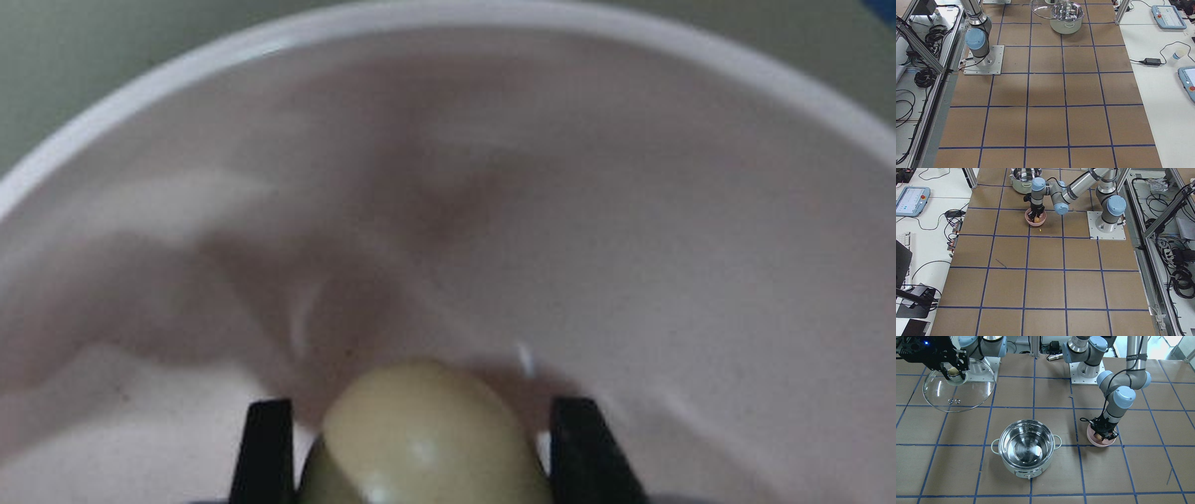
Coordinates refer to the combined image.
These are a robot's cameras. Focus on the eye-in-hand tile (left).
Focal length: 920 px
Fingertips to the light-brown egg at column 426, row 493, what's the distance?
About 0.029 metres straight-line.
